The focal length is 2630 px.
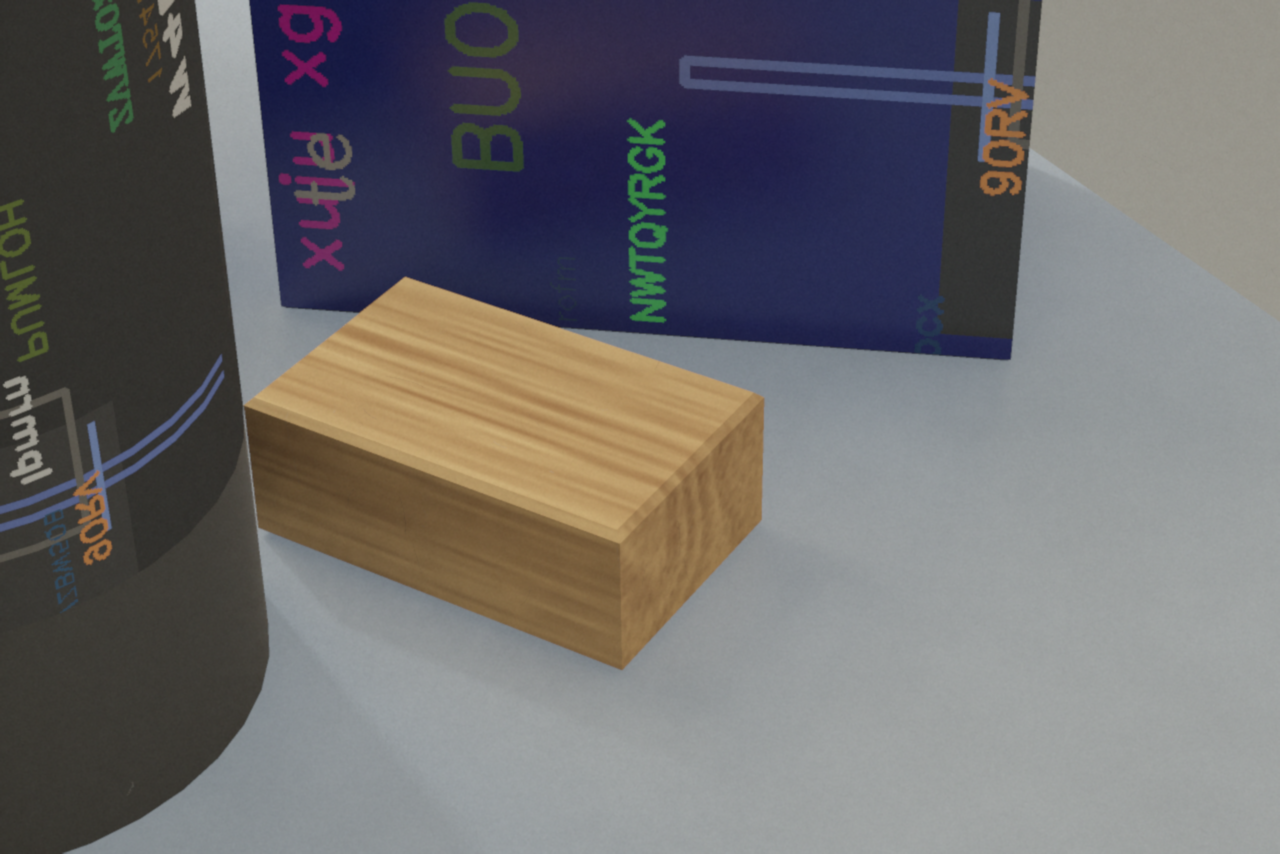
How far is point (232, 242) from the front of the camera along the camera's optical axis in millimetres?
487

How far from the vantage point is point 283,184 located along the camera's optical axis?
45.2 centimetres

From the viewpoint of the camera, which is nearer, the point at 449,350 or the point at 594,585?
the point at 594,585

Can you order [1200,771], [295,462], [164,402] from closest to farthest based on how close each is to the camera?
[164,402], [1200,771], [295,462]

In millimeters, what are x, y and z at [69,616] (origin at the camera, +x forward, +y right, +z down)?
(338, -73, 24)

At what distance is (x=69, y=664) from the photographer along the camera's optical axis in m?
0.342

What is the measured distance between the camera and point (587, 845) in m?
0.358

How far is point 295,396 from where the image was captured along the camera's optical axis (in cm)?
40.0

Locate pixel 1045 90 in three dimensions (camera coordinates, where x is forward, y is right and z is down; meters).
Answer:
(2.445, 0.376, -0.312)

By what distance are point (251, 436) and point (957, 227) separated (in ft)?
0.402

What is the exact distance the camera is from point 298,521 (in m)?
0.408

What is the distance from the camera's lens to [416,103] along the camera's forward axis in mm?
439

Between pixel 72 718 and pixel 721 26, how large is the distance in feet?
0.509

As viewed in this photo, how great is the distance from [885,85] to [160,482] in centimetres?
14.6

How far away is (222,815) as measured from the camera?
0.363 meters

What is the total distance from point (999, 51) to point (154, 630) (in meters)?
0.164

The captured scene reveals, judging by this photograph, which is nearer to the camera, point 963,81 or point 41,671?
point 41,671

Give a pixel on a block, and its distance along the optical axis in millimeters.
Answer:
(509, 467), 385 millimeters
